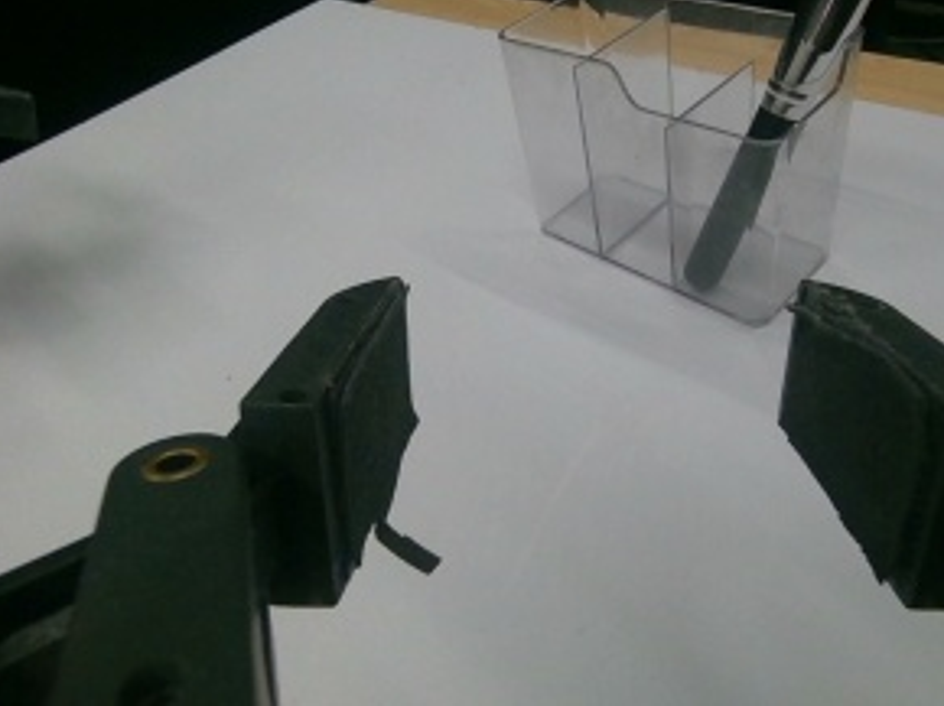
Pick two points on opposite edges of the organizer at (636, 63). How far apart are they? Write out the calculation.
True size ≈ 13.5 cm
Edges: (517, 127), (838, 180)
Size in pixels = √((838 - 517)² + (180 - 127)²) = 325 px
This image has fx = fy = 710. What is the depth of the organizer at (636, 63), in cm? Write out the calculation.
Distance from the camera = focal length × true size / size in pixels = 710 × 13.5 / 325 = 29.5 cm
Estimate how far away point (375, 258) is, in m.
0.362
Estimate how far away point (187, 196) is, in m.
0.441
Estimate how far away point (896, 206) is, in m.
0.325
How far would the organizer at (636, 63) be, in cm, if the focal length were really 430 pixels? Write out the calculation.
Distance from the camera = focal length × true size / size in pixels = 430 × 13.5 / 325 = 17.9 cm
